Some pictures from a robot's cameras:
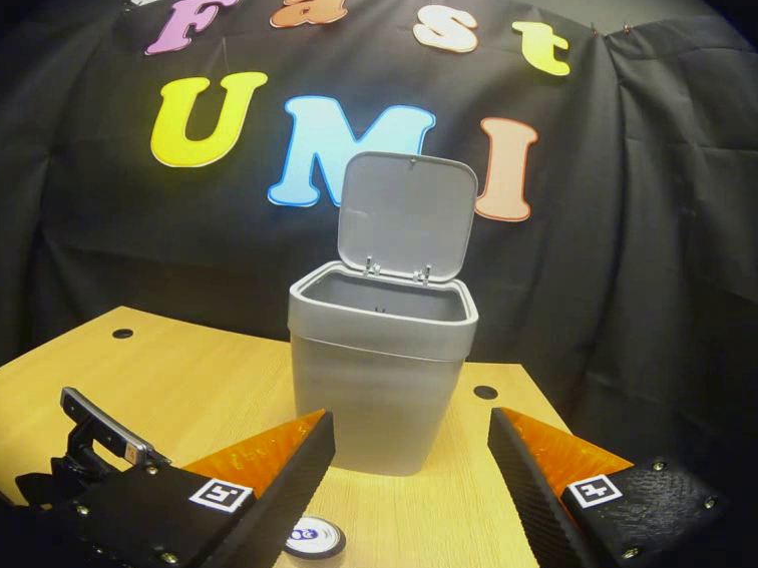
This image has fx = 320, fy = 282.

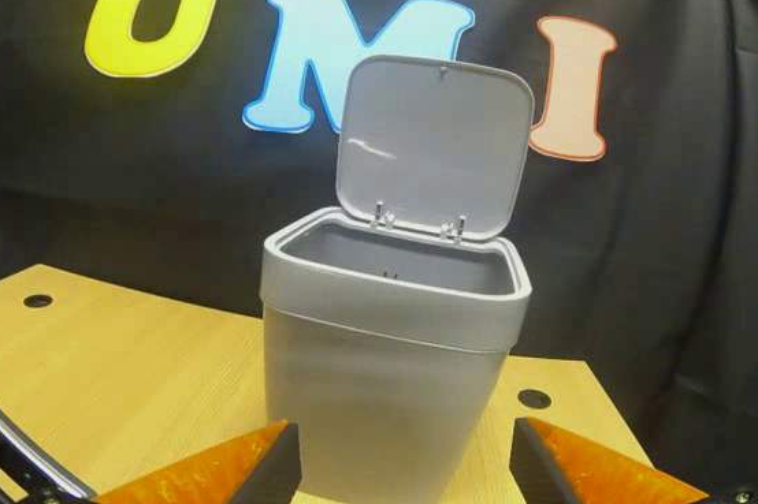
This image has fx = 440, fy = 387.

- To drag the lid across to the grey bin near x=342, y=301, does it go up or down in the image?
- down
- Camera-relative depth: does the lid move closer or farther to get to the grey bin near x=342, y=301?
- closer
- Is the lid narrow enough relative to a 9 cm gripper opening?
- no
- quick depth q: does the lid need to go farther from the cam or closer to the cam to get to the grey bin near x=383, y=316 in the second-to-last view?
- closer
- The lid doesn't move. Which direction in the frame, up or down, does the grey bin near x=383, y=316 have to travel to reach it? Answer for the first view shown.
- up
